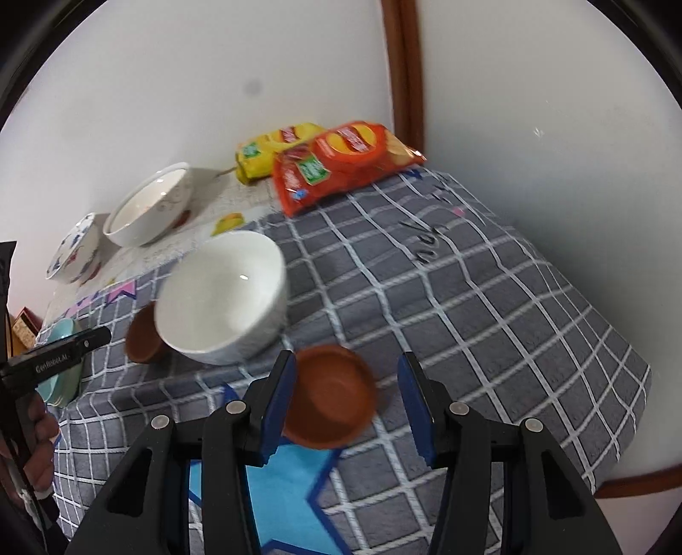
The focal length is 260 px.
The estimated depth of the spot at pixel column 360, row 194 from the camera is 33.2 cm.
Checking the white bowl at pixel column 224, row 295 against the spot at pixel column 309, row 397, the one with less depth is the spot at pixel column 309, row 397.
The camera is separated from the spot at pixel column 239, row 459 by 5.6 cm.
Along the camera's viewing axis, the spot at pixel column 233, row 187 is 40.4 cm out.
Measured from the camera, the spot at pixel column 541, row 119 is 22.0 cm away.
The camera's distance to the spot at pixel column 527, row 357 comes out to 17.1 cm.
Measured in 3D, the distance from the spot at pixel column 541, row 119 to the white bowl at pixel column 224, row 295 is 44.3 cm.
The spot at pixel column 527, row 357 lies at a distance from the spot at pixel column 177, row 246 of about 43.6 cm.
